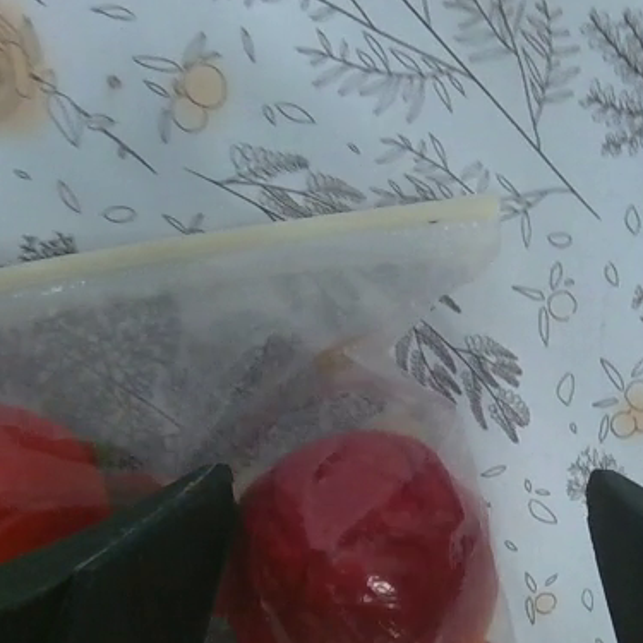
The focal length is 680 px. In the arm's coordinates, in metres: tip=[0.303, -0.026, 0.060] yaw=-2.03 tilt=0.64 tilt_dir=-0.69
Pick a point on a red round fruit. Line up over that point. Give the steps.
Red round fruit: at (362, 595)
Where the gripper would land: (409, 485)
Gap right in the image ≈ -0.012 m
Gap up in the image ≈ -0.014 m
Image right, in the arm's axes = (cos(yaw), sin(yaw)) = (cos(-2.03), sin(-2.03)) = (-0.443, -0.896)
Image up, in the arm's axes = (-sin(yaw), cos(yaw)) = (0.896, -0.443)
Move = gap right × image right + gap up × image up = -0.012 × (-0.443, -0.896) + (-0.014) × (0.896, -0.443) = (-0.007, 0.017) m
Goal = tip + move = (0.303, -0.026) + (-0.007, 0.017) = (0.296, -0.009) m
Length of the move = √((-0.007)² + 0.017²) = 0.018 m
Lined up before moving (within 0.02 m)? 0.018 < 0.02, so yes
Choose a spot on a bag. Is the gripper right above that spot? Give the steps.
Bag: at (57, 388)
Where the gripper would land: (409, 485)
Gap right in the image ≈ -0.085 m
Gap up in the image ≈ 0.015 m
Image right, in the arm's axes = (cos(yaw), sin(yaw)) = (cos(-2.03), sin(-2.03)) = (-0.443, -0.896)
Image up, in the arm's axes = (-sin(yaw), cos(yaw)) = (0.896, -0.443)
Move = gap right × image right + gap up × image up = -0.085 × (-0.443, -0.896) + 0.015 × (0.896, -0.443) = (0.051, 0.070) m
Goal = tip + move = (0.303, -0.026) + (0.051, 0.070) = (0.354, 0.044) m
Length of the move = √(0.051² + 0.070²) = 0.087 m
Lined up (within 0.02 m)? 0.087 ≥ 0.02, so no
